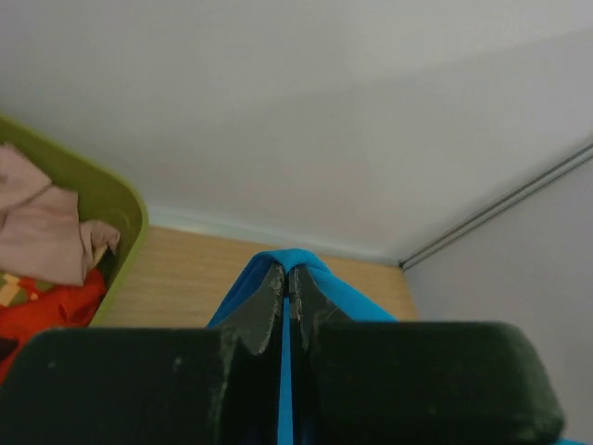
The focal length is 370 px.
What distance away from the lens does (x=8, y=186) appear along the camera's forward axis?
17.29 inches

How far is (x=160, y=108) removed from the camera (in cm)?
49.9

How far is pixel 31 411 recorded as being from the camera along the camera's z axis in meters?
0.03

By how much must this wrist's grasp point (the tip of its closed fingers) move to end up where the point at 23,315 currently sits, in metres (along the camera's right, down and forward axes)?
(-0.296, 0.081, 0.243)

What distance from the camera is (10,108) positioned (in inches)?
18.13

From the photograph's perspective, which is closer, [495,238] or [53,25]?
[53,25]

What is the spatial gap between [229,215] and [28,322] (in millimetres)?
394

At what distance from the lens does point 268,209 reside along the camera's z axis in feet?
2.43

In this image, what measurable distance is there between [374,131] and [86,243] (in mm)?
469

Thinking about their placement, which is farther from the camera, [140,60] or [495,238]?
[495,238]

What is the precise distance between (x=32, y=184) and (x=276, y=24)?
1.190 ft

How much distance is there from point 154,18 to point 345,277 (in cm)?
65.8

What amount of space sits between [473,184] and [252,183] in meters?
0.50

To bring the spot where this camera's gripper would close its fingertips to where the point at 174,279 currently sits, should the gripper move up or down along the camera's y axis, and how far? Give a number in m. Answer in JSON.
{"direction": "down", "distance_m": 0.075}

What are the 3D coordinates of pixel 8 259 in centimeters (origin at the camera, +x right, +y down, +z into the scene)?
(-32.9, 3.9, 41.0)

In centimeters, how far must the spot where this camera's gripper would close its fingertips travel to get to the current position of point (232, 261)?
57.7

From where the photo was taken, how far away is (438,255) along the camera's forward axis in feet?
3.34

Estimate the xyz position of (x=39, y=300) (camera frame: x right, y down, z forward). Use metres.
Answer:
(-0.294, 0.087, 0.410)

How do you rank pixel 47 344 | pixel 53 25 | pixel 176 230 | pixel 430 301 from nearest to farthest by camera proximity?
pixel 47 344, pixel 53 25, pixel 176 230, pixel 430 301

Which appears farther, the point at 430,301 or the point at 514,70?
the point at 430,301

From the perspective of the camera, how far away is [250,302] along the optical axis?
10.1 centimetres

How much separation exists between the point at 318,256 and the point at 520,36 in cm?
56.4

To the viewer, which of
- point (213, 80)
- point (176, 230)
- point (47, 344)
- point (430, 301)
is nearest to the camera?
point (47, 344)

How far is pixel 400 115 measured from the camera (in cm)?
59.9

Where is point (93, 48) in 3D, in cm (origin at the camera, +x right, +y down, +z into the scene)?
(-23.8, -20.5, 41.9)

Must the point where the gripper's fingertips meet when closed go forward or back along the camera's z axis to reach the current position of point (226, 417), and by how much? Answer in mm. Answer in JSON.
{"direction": "back", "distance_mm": 116}

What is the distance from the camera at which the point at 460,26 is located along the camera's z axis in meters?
0.48
